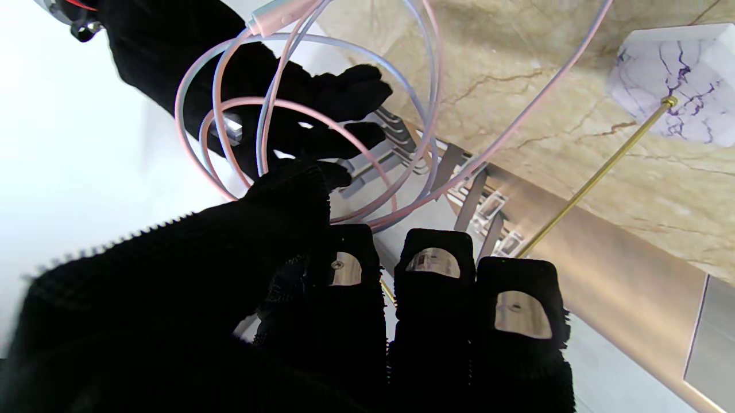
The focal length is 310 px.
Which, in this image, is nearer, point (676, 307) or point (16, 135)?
point (676, 307)

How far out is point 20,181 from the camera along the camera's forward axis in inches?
49.83

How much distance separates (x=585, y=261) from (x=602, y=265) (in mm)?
21

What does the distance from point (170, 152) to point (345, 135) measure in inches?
63.21

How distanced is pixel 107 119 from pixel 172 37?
5.028 feet

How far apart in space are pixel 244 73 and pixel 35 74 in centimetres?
151.7

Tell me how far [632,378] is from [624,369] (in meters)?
0.012

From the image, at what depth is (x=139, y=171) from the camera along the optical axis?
1.498 metres

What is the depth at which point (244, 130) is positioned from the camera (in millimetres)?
201

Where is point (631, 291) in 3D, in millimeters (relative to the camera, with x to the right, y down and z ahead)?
(381, 103, 433)

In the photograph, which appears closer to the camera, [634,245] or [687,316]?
[687,316]

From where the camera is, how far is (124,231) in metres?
1.616

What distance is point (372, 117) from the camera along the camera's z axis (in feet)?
3.139

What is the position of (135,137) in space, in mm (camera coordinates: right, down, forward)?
(-1009, -363, 1413)

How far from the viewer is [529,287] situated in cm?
7.4

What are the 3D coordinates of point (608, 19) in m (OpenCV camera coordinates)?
(0.172, -0.136, 0.212)

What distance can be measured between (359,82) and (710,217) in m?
0.350

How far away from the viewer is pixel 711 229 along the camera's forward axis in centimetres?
29.8

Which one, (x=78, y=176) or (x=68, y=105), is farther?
(x=78, y=176)

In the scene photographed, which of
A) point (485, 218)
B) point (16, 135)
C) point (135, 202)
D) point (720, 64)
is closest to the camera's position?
point (720, 64)

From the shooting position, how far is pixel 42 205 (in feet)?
4.438

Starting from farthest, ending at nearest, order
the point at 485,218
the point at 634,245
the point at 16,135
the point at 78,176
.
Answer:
1. the point at 78,176
2. the point at 16,135
3. the point at 485,218
4. the point at 634,245

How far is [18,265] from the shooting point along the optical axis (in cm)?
142.5
